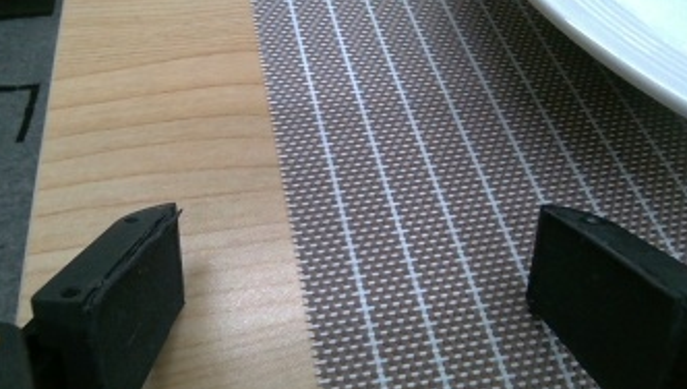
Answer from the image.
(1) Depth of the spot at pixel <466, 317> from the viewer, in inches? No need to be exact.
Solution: 4 inches
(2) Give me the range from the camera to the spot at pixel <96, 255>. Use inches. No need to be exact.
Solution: 3 inches
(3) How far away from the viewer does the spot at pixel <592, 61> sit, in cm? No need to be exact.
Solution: 15 centimeters
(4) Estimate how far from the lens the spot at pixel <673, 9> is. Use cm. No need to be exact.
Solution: 15 centimeters
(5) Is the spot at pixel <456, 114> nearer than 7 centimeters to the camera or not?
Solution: No
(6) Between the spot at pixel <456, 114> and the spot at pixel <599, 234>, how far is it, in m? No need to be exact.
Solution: 0.06 meters
